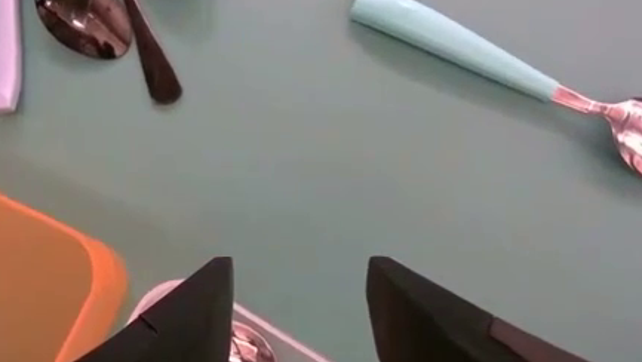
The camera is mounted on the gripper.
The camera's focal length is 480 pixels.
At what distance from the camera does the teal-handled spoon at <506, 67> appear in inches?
10
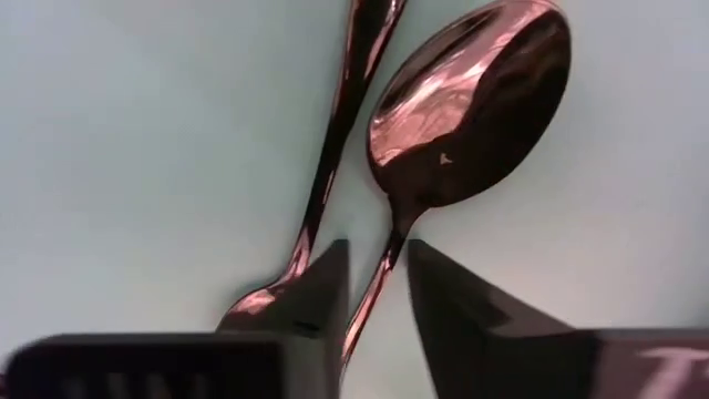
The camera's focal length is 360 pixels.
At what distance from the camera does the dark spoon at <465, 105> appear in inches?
3
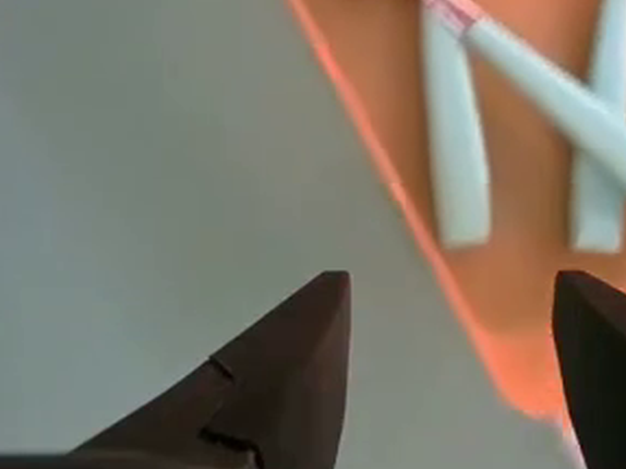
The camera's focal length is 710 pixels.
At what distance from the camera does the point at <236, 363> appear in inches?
3
